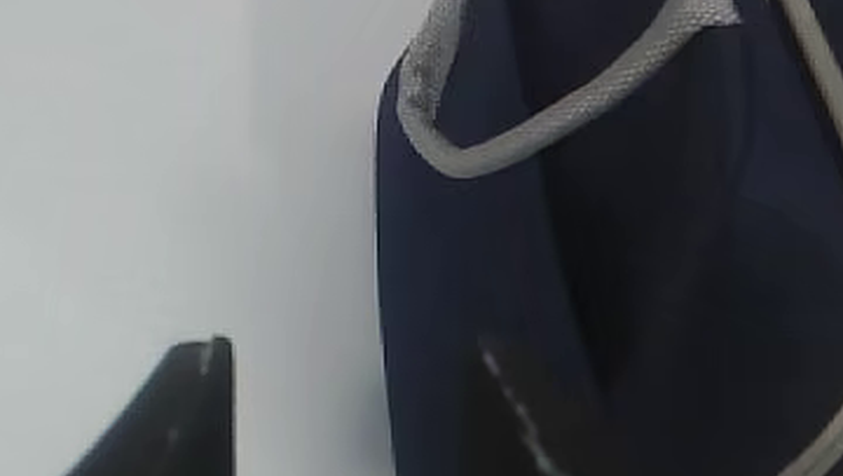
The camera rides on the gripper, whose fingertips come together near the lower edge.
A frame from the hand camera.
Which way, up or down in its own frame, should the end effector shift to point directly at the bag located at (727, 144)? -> down
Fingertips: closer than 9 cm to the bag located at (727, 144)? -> no
